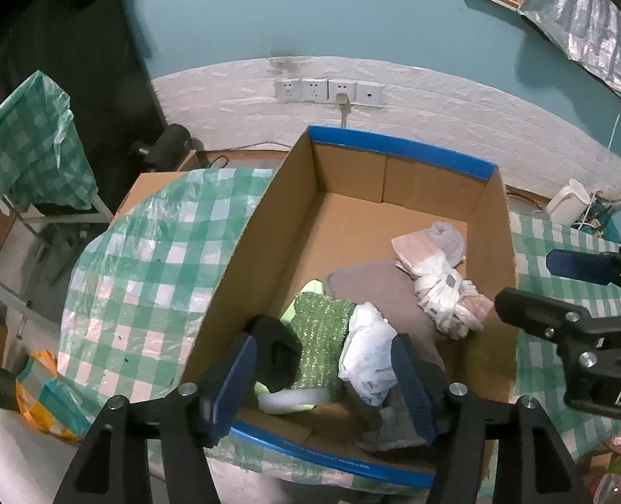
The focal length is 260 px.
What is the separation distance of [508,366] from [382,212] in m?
0.253

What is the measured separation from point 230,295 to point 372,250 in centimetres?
18.5

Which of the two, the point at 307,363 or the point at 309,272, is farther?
the point at 309,272

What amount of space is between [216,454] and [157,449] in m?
0.087

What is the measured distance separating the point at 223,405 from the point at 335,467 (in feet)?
0.330

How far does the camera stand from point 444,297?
0.696 feet

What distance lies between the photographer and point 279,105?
79.3 centimetres

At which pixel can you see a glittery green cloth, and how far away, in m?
(321, 335), 0.240 m

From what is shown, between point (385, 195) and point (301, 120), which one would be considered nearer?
point (385, 195)

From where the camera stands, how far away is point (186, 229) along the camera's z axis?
0.371 m

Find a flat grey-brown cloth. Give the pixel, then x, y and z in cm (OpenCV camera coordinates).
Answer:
(379, 287), at (7.0, 3.7, 26.2)

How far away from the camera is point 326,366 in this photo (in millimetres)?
227

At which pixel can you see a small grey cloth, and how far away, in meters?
[448,237], 0.262 meters

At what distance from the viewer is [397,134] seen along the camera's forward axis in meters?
0.800

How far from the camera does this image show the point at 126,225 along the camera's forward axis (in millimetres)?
350

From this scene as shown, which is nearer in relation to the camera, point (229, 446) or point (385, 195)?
point (229, 446)

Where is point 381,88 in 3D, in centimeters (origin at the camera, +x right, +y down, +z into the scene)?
(20.8, -50.3, 67.1)

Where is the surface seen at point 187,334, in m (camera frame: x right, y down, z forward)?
(-0.153, 0.100, 0.289)

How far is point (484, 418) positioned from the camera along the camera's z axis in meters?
0.053

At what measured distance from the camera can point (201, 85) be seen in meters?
0.736

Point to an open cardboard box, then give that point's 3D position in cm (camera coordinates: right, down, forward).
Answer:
(254, 246), at (-5.0, -0.6, 23.3)

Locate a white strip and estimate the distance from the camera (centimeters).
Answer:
(293,397), 21.8 centimeters
